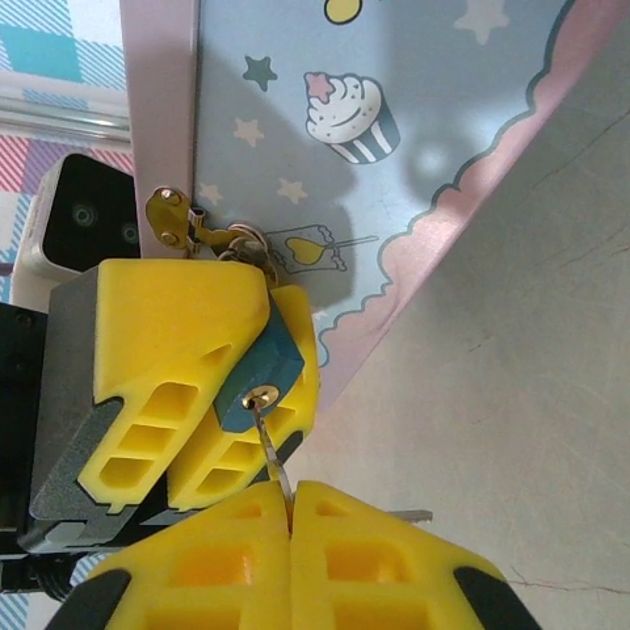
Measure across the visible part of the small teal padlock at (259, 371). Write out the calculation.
Real size: about 1.3 cm
Edge pixels: (240, 361), (291, 388)
Apparent size = sqrt((291 - 240)^2 + (388 - 361)^2) = 58 px
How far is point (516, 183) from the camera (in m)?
0.184
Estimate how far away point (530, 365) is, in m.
0.168
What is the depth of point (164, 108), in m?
0.102
